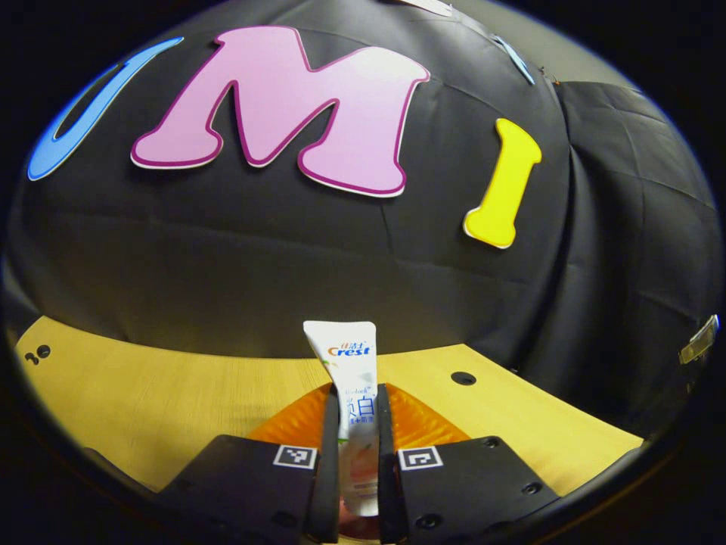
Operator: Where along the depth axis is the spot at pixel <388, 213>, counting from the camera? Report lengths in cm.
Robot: 32.4
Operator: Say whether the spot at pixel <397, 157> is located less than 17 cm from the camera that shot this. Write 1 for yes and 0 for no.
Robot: 0
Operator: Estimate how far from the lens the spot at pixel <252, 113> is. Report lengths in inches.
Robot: 8.0
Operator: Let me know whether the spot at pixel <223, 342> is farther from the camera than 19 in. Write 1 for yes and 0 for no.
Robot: 0
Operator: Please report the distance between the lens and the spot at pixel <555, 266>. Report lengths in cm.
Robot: 53.6
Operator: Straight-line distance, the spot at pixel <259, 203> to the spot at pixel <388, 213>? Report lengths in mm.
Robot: 170
